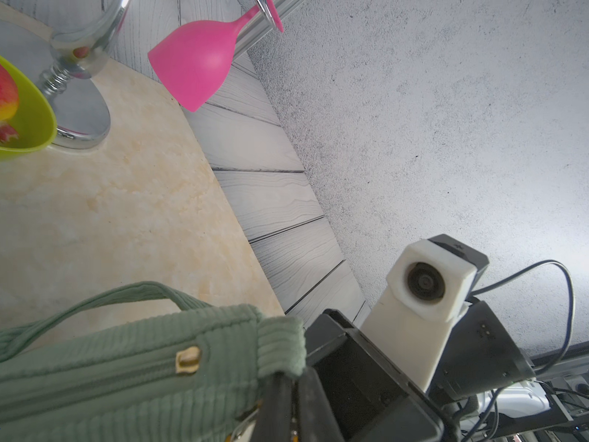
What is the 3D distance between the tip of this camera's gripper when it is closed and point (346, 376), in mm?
70

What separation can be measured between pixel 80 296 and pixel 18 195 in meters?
0.115

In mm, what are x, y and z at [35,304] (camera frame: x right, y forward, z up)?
(-244, 221, -74)

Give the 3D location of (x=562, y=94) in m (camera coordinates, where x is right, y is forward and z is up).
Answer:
(0.568, 0.559, 0.253)

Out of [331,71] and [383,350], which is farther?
[331,71]

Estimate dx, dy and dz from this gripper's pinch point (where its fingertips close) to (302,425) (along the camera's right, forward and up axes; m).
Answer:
(0.005, -0.029, 0.005)

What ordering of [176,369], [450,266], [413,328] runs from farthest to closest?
[413,328] → [450,266] → [176,369]

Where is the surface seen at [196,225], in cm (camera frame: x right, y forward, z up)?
(-19.8, 49.1, -1.1)

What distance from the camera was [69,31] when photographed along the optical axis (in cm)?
28.1

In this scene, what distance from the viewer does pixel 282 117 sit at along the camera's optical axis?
0.665m

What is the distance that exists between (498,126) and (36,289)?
2.745 ft

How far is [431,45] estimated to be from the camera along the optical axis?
1.928 ft

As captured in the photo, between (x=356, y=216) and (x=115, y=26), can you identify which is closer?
(x=115, y=26)

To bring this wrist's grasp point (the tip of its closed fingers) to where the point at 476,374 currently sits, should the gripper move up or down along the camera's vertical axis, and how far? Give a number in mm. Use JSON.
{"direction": "down", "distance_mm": 49}

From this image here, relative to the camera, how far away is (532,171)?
23.08 inches

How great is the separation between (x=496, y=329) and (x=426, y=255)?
0.111m

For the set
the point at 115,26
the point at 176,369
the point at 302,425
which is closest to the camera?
the point at 302,425

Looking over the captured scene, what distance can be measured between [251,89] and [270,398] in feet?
2.298

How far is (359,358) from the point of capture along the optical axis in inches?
5.58

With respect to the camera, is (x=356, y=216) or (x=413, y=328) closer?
(x=413, y=328)

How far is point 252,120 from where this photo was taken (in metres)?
0.667

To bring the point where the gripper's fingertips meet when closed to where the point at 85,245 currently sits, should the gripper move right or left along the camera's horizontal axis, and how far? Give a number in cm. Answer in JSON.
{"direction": "left", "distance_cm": 24.5}

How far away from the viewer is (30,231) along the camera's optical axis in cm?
24.2

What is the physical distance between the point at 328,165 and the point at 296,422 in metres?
0.632

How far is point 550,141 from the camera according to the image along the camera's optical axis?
1.880ft

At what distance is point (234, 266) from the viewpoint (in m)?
0.559
